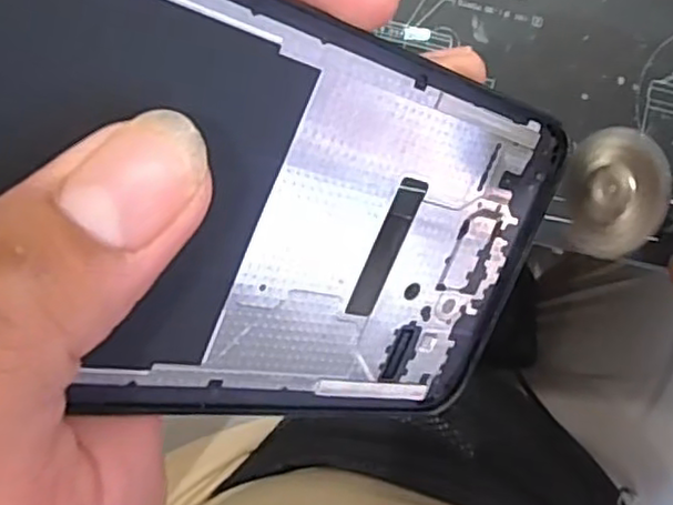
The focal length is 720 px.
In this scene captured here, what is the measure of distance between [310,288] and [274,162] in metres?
0.028

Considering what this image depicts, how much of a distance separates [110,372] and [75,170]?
0.130 feet

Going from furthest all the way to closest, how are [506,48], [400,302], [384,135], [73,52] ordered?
[506,48] → [400,302] → [384,135] → [73,52]

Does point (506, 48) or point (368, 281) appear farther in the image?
point (506, 48)

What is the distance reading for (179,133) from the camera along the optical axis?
0.352 ft

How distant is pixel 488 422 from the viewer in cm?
43.4

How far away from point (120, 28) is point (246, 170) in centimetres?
3.1

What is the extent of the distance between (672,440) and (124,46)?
47.8 cm

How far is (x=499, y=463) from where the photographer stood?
0.415 metres

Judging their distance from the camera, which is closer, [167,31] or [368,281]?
[167,31]

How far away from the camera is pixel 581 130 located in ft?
0.866

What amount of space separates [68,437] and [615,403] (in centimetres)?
42.3

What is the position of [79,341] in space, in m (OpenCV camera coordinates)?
(-0.033, 0.011, 0.103)

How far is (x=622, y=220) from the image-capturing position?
14.3cm

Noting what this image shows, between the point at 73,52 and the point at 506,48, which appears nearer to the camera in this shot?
the point at 73,52

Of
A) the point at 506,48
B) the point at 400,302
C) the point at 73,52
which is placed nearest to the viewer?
the point at 73,52

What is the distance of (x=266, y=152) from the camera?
12.6 centimetres

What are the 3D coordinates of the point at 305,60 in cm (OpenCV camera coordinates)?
(-0.5, -3.2, 12.1)

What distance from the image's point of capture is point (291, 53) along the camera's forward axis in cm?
11.9

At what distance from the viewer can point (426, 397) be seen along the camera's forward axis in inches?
6.80

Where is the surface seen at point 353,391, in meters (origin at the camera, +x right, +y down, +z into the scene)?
(0.004, 0.029, 0.160)

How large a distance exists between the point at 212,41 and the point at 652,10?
217mm

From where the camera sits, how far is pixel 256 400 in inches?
5.89
